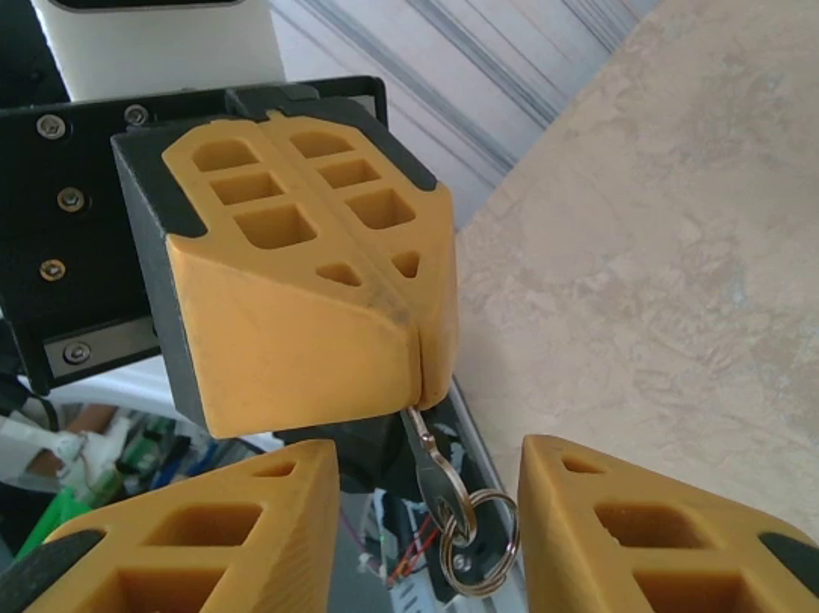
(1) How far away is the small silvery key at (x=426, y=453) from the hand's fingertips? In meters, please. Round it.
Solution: 0.01 metres.
